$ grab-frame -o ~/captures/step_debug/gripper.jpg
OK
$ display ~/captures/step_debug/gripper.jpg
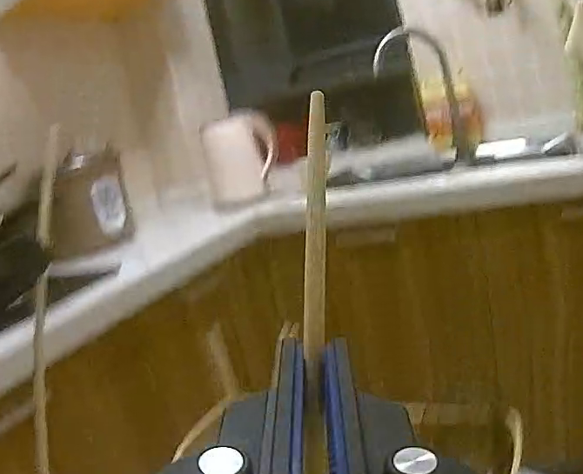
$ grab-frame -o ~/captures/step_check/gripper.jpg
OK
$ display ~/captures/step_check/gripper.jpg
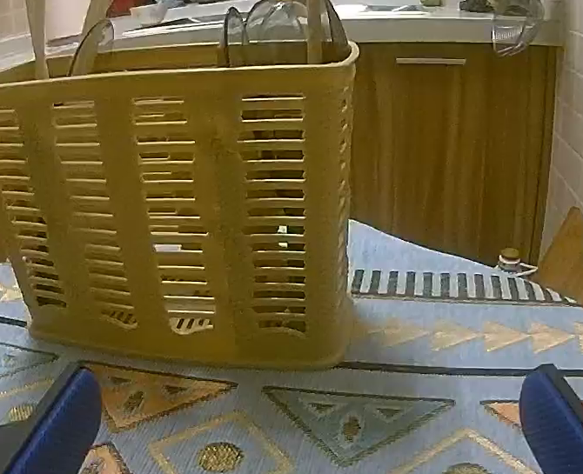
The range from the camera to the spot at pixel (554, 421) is 0.09 m.
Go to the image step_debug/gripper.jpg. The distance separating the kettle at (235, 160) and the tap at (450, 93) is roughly 0.61 m.
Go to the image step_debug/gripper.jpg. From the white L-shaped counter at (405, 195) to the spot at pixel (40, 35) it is 1.16 m.
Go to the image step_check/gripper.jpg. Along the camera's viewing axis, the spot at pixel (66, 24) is 1.21 m out.
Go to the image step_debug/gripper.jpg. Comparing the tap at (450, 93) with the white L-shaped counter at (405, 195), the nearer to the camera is the white L-shaped counter.
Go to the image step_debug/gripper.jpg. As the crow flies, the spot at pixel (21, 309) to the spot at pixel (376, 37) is 1.33 m.
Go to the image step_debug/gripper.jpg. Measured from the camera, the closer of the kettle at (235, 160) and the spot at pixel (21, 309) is the spot at pixel (21, 309).
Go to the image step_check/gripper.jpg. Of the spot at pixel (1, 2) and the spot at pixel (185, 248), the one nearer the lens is the spot at pixel (185, 248).
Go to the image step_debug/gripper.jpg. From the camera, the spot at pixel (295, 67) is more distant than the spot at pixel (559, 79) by 0.42 m.
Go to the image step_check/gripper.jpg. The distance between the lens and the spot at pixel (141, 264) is 0.24 m.
